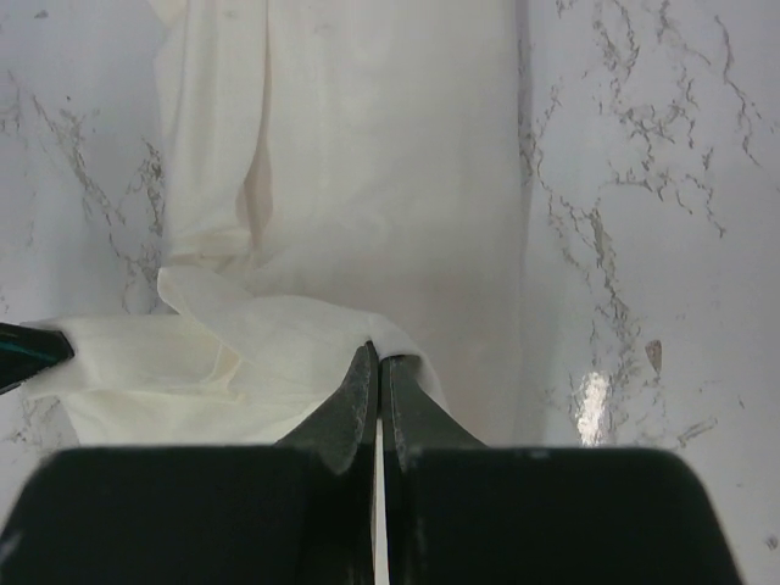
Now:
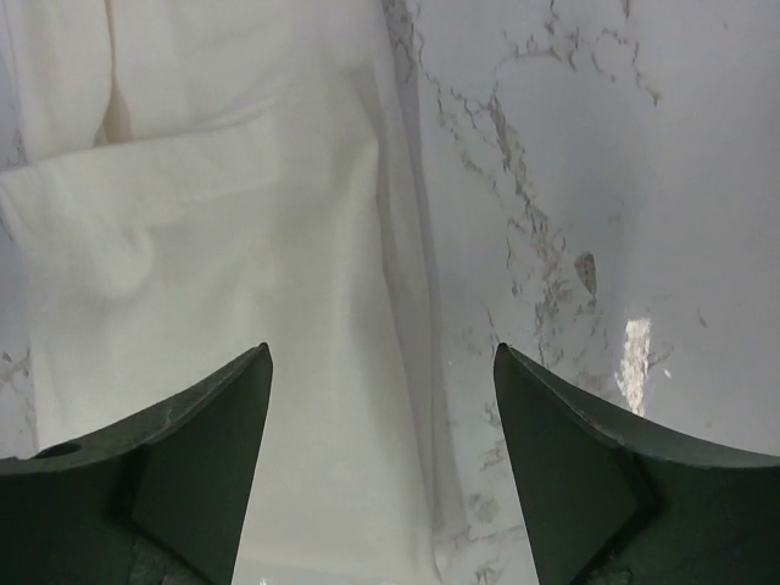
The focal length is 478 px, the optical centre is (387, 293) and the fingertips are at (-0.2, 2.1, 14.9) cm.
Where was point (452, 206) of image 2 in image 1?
[550, 288]
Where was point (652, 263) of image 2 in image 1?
[707, 355]
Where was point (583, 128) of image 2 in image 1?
[663, 245]
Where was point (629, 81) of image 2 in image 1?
[703, 216]
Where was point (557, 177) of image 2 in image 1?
[639, 278]
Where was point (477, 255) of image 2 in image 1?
[566, 330]
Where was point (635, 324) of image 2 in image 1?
[689, 400]
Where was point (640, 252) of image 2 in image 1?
[698, 345]
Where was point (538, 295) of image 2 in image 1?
[613, 368]
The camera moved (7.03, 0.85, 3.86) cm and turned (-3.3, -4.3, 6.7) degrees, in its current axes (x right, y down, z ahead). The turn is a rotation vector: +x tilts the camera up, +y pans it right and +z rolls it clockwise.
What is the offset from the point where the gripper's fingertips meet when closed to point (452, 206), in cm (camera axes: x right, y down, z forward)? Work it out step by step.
Match in image 1: (550, 288)
Lens distortion: small
Without the rotation = (550, 288) rotated by (3.3, 4.3, -6.7) degrees = (588, 238)
Shift in x = 588 - 452 = 136 px
Pixels from centre = 588 - 387 = 201 px
Depth = (focal length * move right - pixels from centre * move ahead) / shift = (478 * 7.03 - 201 * 3.86) / 136 = (3360.34 - 775.86) / 136 = 2584.48 / 136 = 19.0 cm
Right of the camera = (x - centre x) * depth / focal length = (452 - 387) * 19.0 / 478 = 2.6 cm
Down from the camera = (y - centre y) * depth / focal length = (206 - 293) * 19.0 / 478 = -3.5 cm
Offset = (right, down, depth) - fingertips = (2.6, -3.5, 19.0) - (-0.2, 2.1, 14.9) = (2.8, -5.6, 4.1) cm
Between the fingers? no
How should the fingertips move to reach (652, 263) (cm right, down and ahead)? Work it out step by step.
Match in image 1: (707, 355)
Lens distortion: small
Without the rotation = (707, 355) rotated by (3.3, 4.3, -6.7) degrees = (764, 288)
Shift in x = 764 - 652 = 112 px
Pixels from centre = 764 - 387 = 377 px
Depth = (focal length * move right - pixels from centre * move ahead) / shift = (478 * 7.03 - 377 * 3.86) / 112 = (3360.34 - 1455.22) / 112 = 1905.12 / 112 = 17.0 cm
Right of the camera = (x - centre x) * depth / focal length = (652 - 387) * 17.0 / 478 = 9.4 cm
Down from the camera = (y - centre y) * depth / focal length = (263 - 293) * 17.0 / 478 = -1.1 cm
Offset = (right, down, depth) - fingertips = (9.4, -1.1, 17.0) - (-0.2, 2.1, 14.9) = (9.6, -3.2, 2.1) cm
Between the fingers? no
